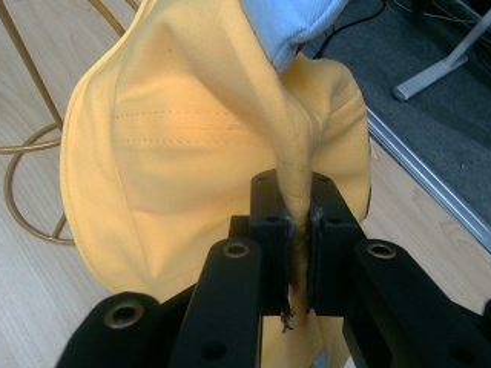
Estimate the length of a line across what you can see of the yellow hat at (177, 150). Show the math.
Real size ~ 15.8 cm
Edge pixels: (62, 150), (367, 150)
Size in the image = 367 - 62 = 305 px
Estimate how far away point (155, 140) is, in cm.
14.2
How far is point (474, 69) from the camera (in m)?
1.579
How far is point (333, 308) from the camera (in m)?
0.083
